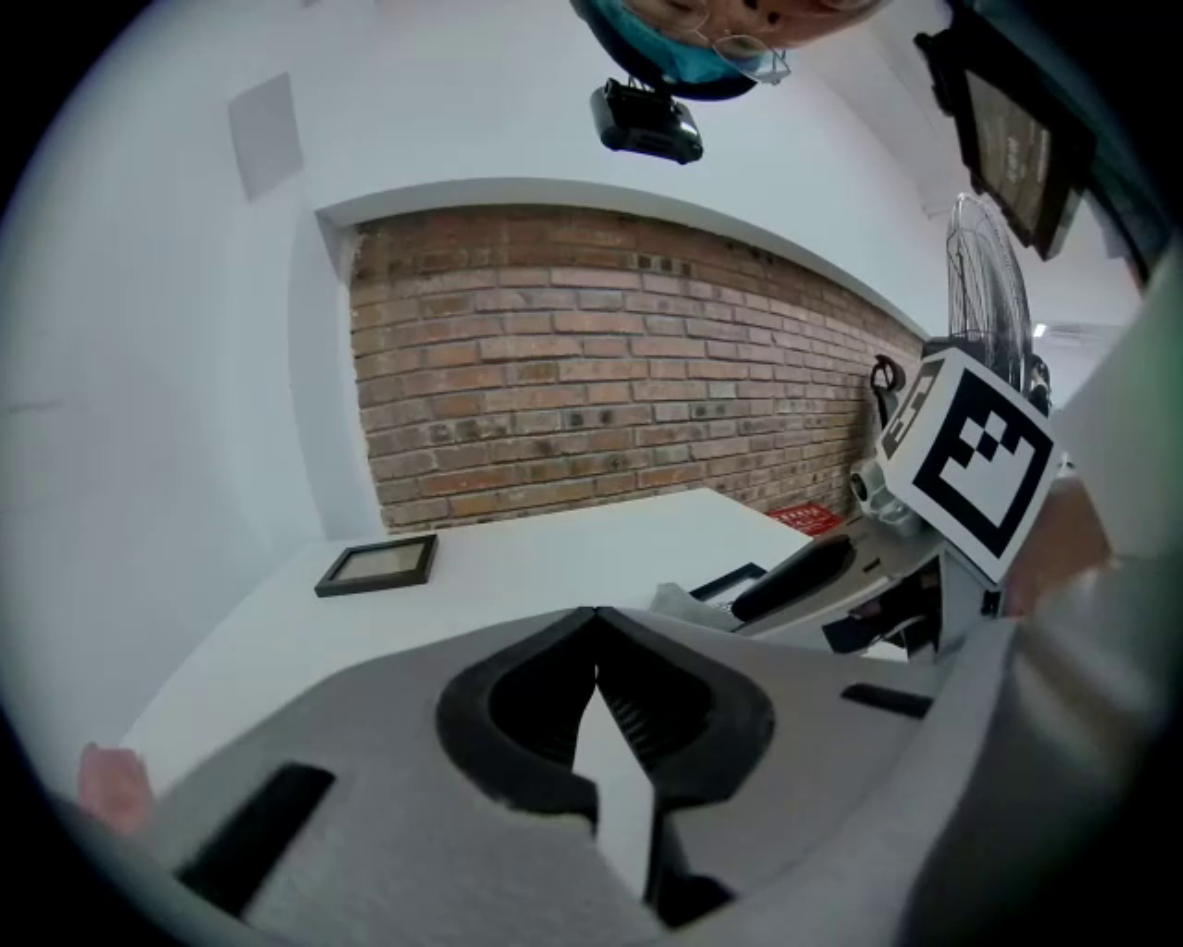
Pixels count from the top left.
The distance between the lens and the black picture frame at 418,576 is 29.1 centimeters.
